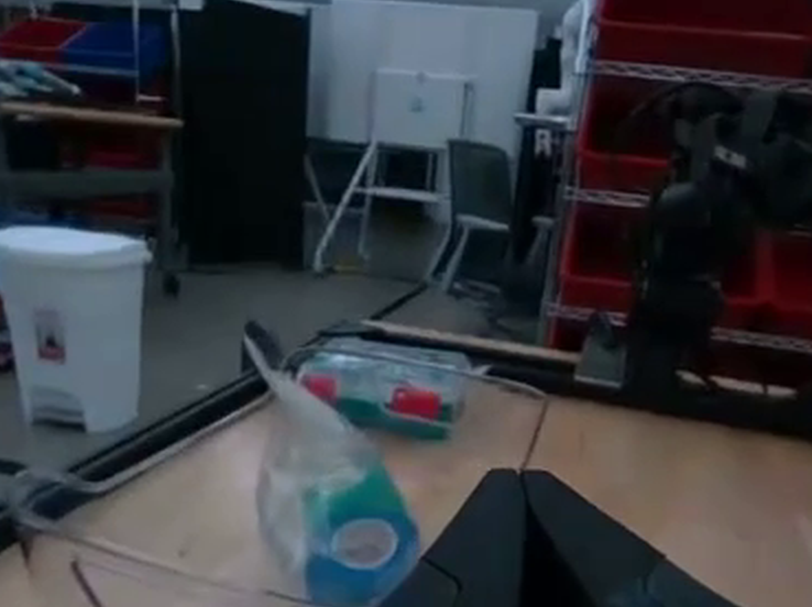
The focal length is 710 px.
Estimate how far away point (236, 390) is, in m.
0.65
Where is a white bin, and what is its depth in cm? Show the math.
Position in the image: (71, 271)
Edge pixels: (57, 421), (70, 230)
Span in the image = √((70 - 57)² + (421 - 230)²) = 191 px
Physical span ≈ 64.0 cm
Distance = focal length · physical span / span in the image = 710 · 64.0 / 191 = 237.9 cm
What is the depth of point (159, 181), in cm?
406.6
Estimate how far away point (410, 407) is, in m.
0.61
